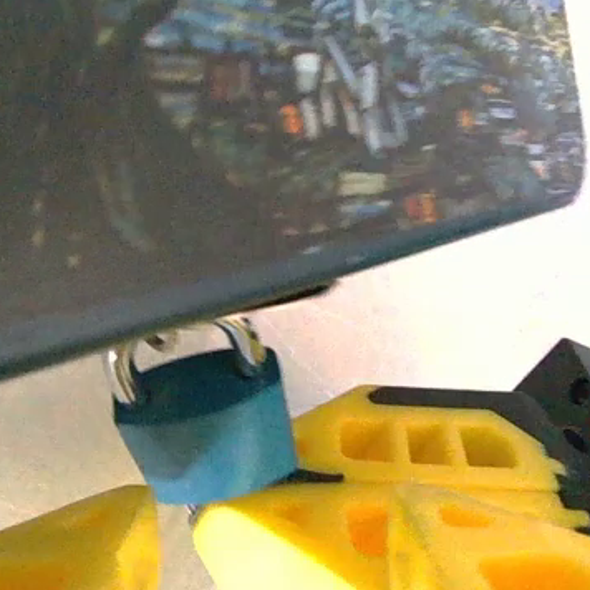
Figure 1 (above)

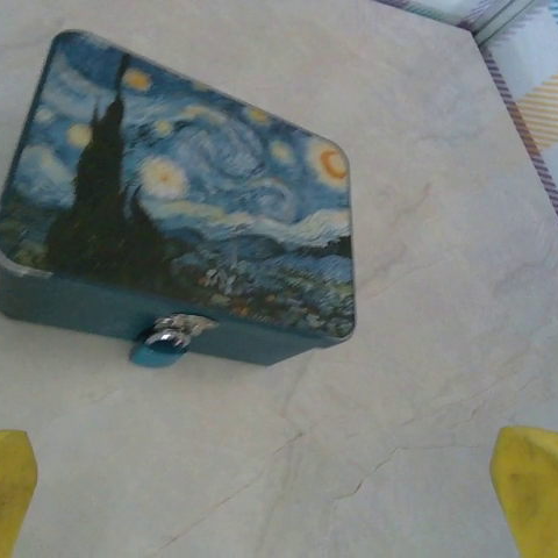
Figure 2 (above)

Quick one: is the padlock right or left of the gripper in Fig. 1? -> Left
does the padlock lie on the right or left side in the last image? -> Left
